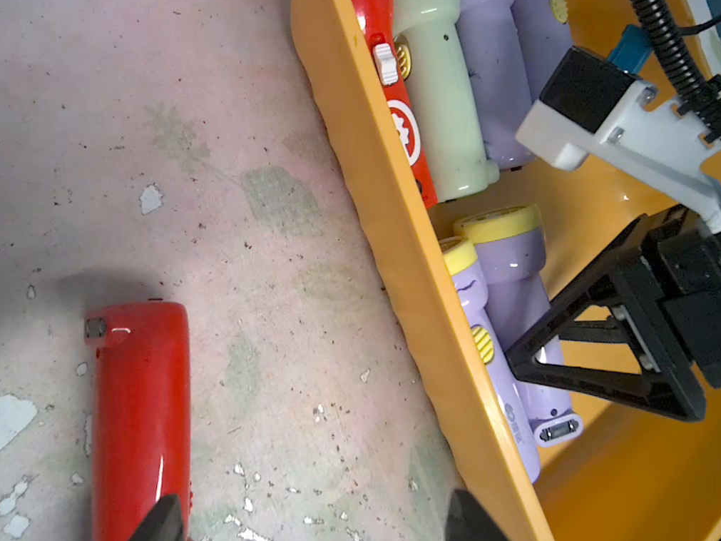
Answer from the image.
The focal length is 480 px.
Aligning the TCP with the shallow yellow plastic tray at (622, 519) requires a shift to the right.
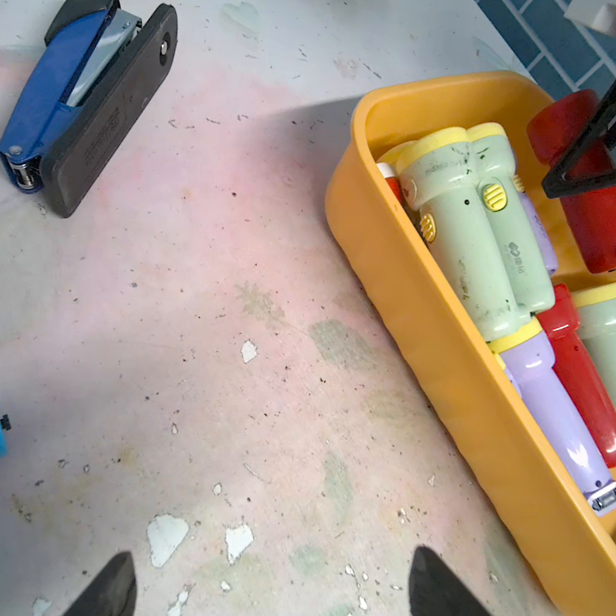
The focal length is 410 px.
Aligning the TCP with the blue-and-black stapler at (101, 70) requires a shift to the left.
